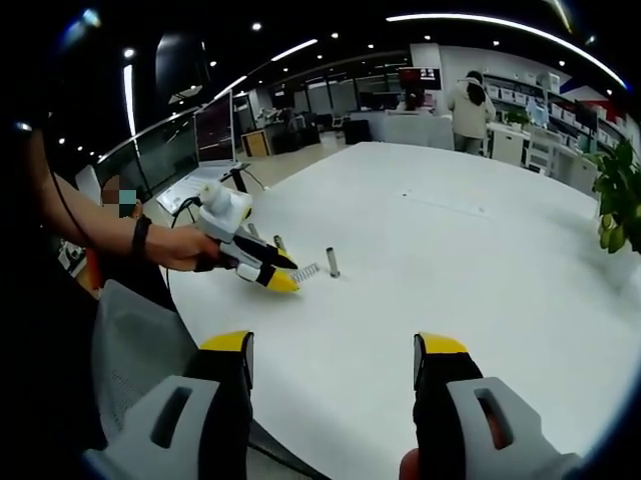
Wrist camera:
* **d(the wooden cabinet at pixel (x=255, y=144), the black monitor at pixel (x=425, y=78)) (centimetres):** 412
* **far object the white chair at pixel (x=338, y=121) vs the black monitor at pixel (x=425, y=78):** white chair
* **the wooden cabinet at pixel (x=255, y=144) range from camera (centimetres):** 469
